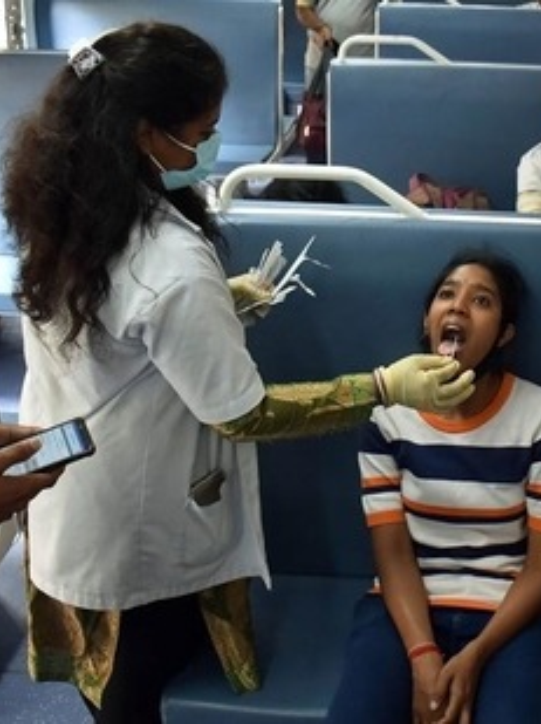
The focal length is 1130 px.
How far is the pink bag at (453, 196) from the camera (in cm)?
391.8
